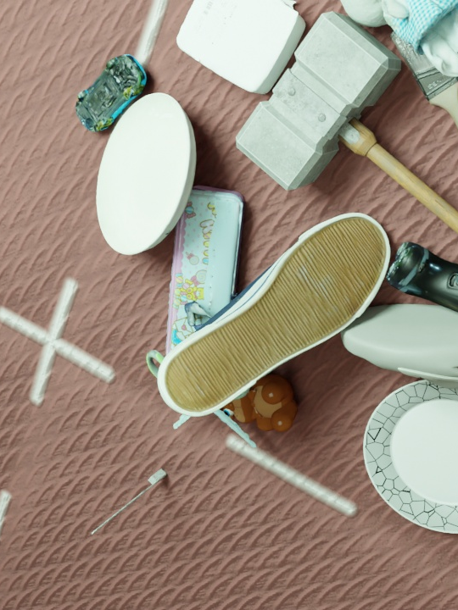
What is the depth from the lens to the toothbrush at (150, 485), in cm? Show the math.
Edge pixels: (89, 534), (166, 471)
Real span across the line of sight ≈ 12.2 cm
Apparent span = √((166 − 89)² + (534 − 471)²) = 99 px
Focal length ≈ 780 px
Depth = focal length × real span / apparent span = 780 × 12.2 / 99 = 96.1 cm
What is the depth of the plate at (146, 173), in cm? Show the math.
Edge pixels: (167, 94), (126, 254)
Real span across the line of sight ≈ 18.7 cm
Apparent span = √((167 − 126)² + (254 − 94)²) = 165 px
Depth = focal length × real span / apparent span = 780 × 18.7 / 165 = 88.4 cm
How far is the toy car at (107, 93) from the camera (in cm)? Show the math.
Edge pixels: (140, 63), (82, 124)
Real span across the line of sight ≈ 9.8 cm
Apparent span = √((140 − 82)² + (124 − 63)²) = 84 px
Depth = focal length × real span / apparent span = 780 × 9.8 / 84 = 91.0 cm
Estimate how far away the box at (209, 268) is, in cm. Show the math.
Edge pixels: (195, 186), (178, 344)
Real span across the line of sight ≈ 18.6 cm
Apparent span = √((195 − 178)² + (344 − 186)²) = 159 px
Depth = focal length × real span / apparent span = 780 × 18.6 / 159 = 91.2 cm
